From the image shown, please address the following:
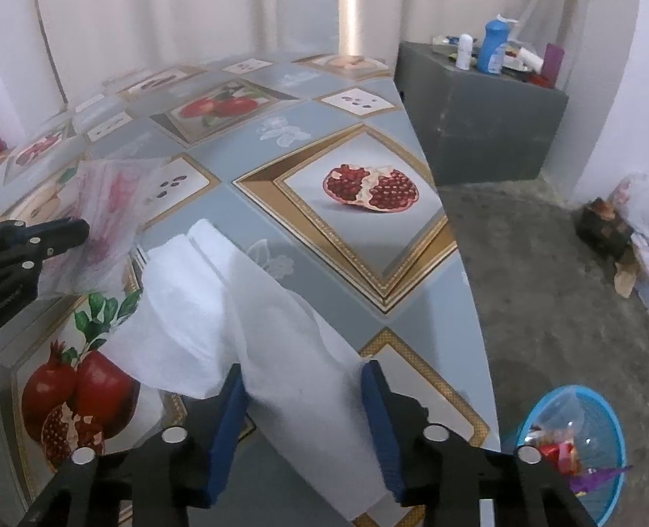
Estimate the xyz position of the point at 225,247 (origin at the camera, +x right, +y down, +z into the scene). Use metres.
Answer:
(-0.048, -0.008, 0.153)

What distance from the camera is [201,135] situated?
25.4 cm

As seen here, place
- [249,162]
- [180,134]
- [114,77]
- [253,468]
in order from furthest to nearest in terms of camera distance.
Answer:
[114,77] → [180,134] → [249,162] → [253,468]

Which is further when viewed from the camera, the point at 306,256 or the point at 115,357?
the point at 306,256

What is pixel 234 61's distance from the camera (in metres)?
0.418

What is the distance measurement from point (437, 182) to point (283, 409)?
1000mm

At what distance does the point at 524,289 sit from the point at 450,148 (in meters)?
0.460

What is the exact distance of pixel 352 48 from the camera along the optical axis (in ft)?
2.952

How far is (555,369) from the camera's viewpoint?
59.1 cm

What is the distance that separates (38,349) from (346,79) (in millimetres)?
388

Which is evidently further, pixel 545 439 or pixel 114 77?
pixel 114 77

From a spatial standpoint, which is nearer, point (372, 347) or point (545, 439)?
point (372, 347)

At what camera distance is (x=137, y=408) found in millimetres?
109

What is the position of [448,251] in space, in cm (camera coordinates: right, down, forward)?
(6.8, -0.8, 17.0)

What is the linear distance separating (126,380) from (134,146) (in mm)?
234

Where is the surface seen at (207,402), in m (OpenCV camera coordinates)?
(-0.035, 0.041, 0.086)

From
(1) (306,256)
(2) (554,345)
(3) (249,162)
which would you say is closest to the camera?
(1) (306,256)

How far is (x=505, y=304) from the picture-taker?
70.6 cm

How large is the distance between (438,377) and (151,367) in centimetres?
12.2

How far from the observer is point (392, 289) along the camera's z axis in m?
0.151

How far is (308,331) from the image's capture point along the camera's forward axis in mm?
127

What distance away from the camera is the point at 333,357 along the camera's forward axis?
121 mm

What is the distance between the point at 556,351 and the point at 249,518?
80.8cm
